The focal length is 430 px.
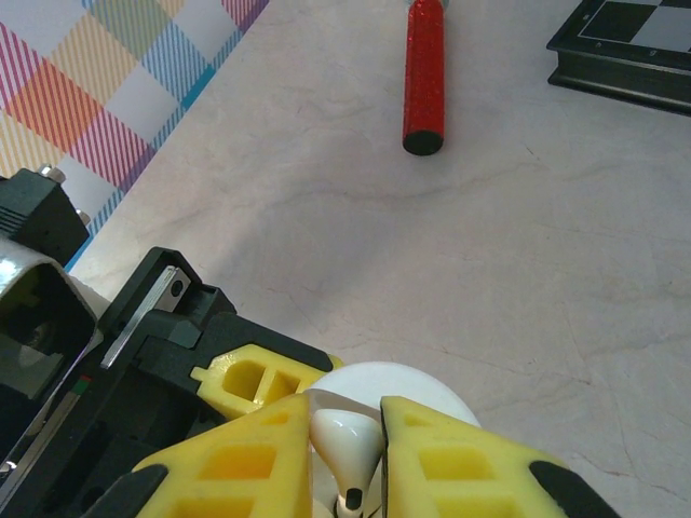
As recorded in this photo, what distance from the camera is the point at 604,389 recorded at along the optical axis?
0.904 ft

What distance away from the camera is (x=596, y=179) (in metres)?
0.34

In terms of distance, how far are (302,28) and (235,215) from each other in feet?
1.04

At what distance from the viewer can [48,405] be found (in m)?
0.11

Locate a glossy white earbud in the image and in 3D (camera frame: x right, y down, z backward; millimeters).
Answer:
(348, 442), at (2, 35, -82)

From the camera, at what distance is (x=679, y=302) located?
278mm

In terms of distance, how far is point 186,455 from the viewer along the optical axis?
66 millimetres

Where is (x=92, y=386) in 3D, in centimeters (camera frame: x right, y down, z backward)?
(-6.9, 3.5, -11.7)

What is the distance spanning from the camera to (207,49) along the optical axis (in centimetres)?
71.4

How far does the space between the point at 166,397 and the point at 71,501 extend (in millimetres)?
35

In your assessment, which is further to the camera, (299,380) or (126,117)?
(126,117)

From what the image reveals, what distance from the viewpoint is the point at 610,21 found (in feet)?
1.14

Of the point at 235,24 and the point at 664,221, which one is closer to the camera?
the point at 664,221

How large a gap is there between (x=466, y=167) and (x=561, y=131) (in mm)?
85

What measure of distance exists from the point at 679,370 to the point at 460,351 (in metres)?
0.14

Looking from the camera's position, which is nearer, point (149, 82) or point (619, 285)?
point (619, 285)

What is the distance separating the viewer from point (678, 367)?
0.26 m

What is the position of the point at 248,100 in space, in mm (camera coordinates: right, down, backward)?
(-129, -226, -597)
